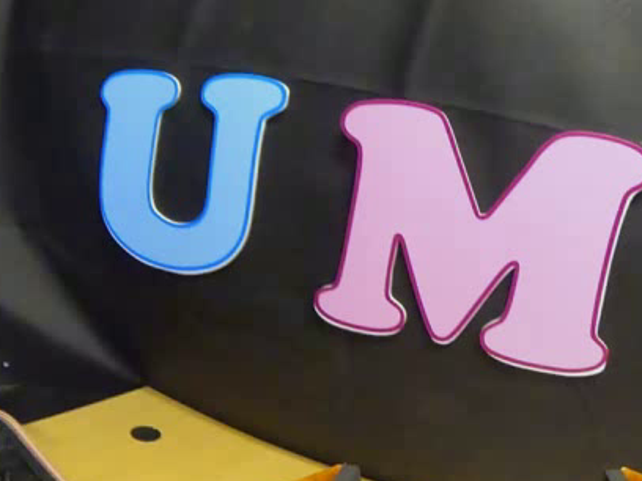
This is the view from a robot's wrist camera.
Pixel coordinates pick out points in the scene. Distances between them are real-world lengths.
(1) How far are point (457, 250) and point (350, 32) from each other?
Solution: 33.2 centimetres
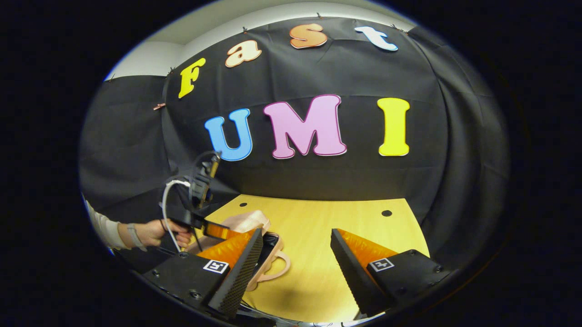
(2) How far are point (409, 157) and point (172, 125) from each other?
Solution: 153.9 centimetres
